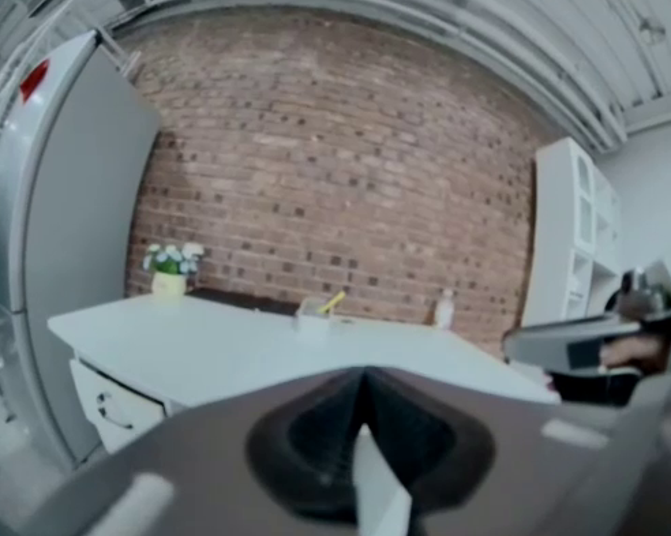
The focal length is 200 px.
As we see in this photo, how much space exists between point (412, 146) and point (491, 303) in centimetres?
92.5

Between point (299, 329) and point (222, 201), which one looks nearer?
point (299, 329)

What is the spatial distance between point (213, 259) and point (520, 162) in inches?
69.41

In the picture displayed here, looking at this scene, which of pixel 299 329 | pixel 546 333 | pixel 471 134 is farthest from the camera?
pixel 471 134

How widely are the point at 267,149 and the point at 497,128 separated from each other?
1.299m

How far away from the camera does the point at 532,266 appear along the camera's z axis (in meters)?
0.938

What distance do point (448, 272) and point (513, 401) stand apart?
97.8 centimetres

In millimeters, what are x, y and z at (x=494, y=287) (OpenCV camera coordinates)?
(858, 108, 923)

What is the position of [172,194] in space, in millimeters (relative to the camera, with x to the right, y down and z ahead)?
(-734, -322, 779)

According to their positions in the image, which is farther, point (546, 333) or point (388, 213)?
point (388, 213)

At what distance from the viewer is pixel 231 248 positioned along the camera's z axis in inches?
32.13

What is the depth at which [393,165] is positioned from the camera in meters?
0.842

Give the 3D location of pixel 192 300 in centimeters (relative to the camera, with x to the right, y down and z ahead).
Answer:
(-50.5, 11.5, 66.1)

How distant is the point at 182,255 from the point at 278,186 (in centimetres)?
45.5

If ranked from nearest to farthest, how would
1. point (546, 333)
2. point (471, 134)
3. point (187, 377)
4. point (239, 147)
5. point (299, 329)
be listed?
1. point (546, 333)
2. point (187, 377)
3. point (299, 329)
4. point (239, 147)
5. point (471, 134)

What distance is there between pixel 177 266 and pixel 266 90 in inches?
33.89

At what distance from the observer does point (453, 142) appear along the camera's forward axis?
0.855 meters

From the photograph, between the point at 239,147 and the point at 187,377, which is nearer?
the point at 187,377

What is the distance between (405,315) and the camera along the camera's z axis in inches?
34.95

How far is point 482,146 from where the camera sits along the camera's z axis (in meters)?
0.869

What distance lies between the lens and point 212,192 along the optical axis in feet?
2.608

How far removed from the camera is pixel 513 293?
0.940 metres

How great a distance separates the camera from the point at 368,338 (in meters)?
0.638
